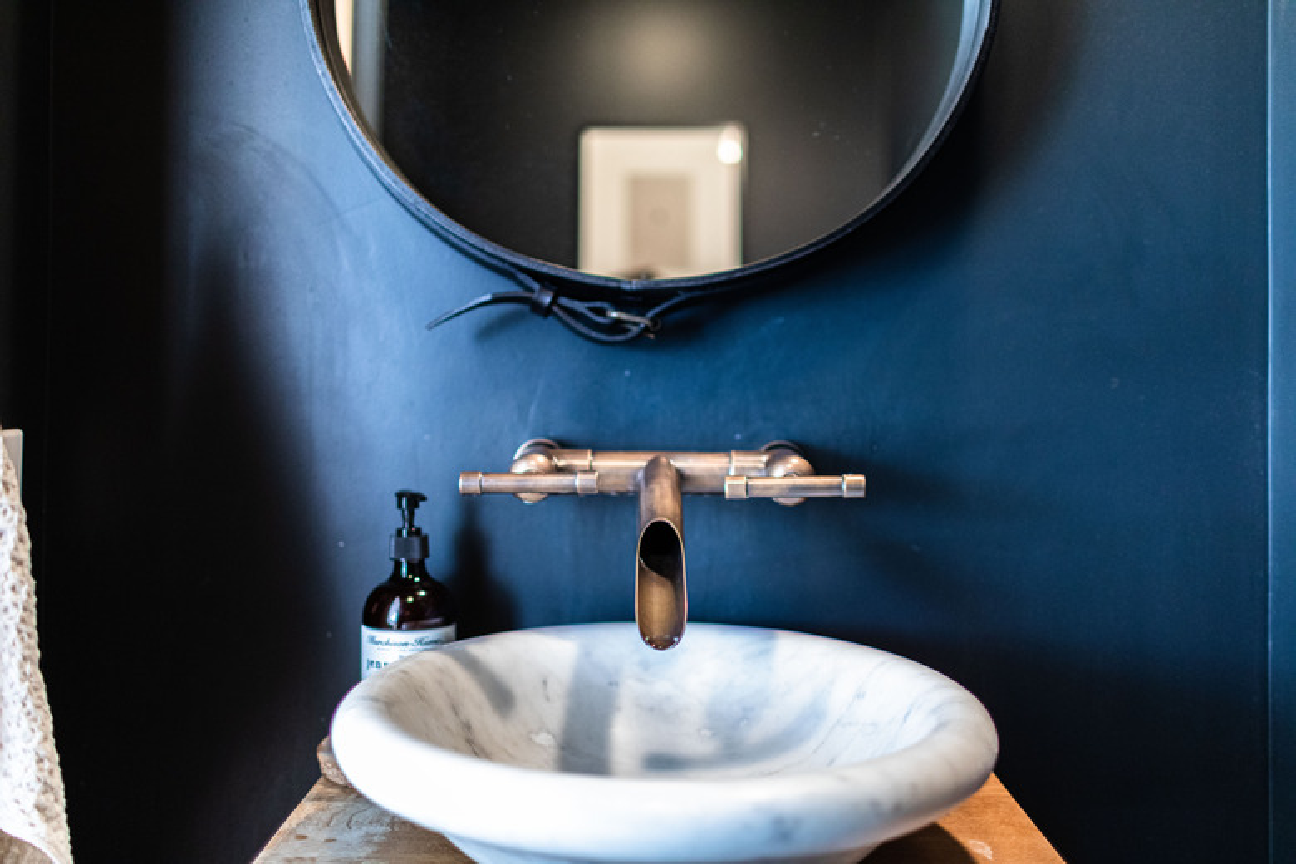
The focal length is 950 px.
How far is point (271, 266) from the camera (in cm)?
91.9
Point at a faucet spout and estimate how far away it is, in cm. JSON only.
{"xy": [660, 557], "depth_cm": 68.3}
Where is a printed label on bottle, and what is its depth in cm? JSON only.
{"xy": [397, 645], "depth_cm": 78.6}
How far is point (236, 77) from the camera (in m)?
0.92
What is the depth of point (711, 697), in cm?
79.1
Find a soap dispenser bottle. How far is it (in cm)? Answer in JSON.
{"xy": [406, 600], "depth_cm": 81.2}
